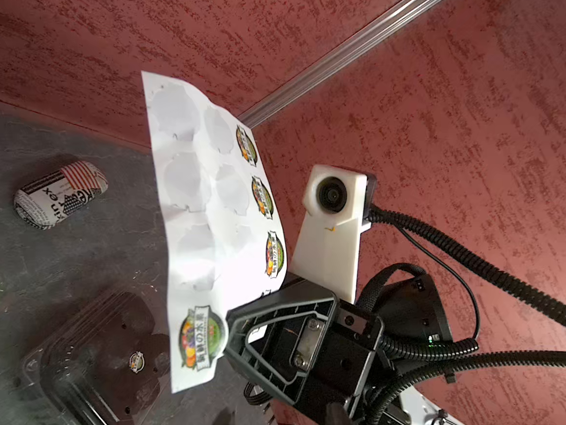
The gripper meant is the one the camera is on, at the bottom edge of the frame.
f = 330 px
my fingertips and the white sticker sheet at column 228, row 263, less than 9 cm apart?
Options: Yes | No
Yes
